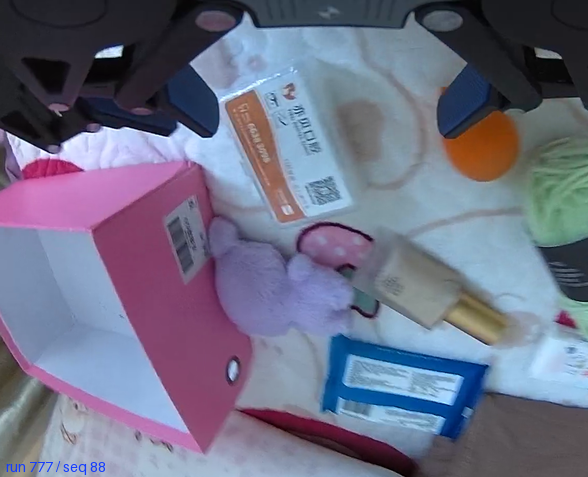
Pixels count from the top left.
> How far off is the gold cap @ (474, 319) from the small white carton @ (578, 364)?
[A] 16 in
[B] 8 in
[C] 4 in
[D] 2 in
C
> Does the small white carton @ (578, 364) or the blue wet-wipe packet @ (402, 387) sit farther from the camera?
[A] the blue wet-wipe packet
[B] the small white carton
A
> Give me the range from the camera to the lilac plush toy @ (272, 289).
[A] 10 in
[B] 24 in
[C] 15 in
A
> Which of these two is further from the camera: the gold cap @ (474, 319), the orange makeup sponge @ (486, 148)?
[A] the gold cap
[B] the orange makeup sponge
A
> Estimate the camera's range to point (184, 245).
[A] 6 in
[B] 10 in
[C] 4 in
B
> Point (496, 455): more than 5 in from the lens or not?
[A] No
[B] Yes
B
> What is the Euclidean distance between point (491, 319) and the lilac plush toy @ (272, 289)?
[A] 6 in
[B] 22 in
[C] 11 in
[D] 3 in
A
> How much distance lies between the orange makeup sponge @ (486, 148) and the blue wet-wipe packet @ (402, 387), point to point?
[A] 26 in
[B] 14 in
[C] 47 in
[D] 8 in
D
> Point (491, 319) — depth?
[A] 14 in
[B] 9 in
B
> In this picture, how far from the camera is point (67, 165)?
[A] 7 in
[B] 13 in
B
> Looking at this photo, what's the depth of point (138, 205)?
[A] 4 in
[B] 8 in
B
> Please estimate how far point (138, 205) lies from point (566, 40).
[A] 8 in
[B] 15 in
A
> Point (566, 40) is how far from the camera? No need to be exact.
2 in.
